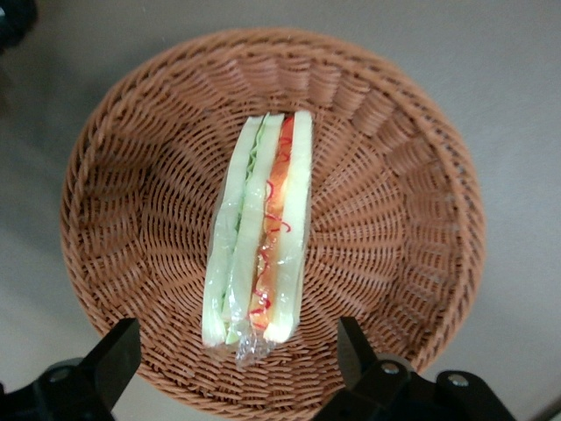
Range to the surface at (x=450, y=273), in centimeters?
23.4 cm
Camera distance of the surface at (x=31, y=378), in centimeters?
35.4 cm
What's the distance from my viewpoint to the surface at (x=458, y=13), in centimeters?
23.4 cm
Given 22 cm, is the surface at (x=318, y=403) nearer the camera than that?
No
